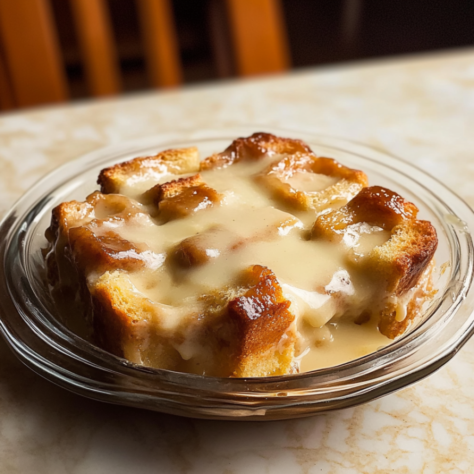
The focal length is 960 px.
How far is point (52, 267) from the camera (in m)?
0.43
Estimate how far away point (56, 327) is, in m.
0.39
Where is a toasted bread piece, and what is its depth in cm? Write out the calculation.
Pixel: (215, 336)
Edge pixels: (93, 319), (295, 336)
Size in pixels = √((295 − 93)² + (336 − 319)²) = 203 px
True size ≈ 8.0 cm
Distance = focal length × true size / size in pixels = 960 × 8.0 / 203 = 37.8 cm
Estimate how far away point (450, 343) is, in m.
0.38
